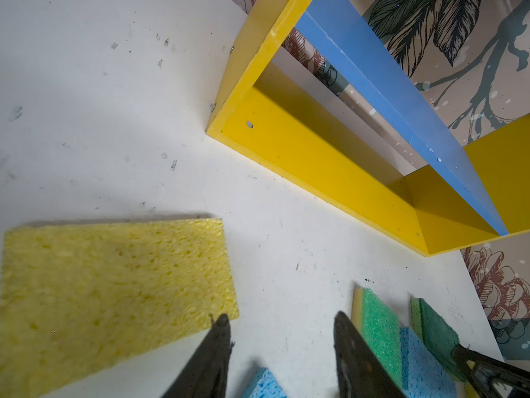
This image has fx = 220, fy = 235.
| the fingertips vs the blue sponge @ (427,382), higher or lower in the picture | Higher |
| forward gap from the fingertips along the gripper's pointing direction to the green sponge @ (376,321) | 114 millimeters |
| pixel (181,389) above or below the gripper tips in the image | Below |
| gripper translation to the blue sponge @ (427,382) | 193 millimeters right; 249 millimeters down; 95 millimeters forward |
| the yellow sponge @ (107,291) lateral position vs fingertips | 100 millimeters left |
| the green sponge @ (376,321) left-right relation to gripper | Right |
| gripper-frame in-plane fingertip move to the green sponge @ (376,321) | 117 millimeters right; 161 millimeters down |
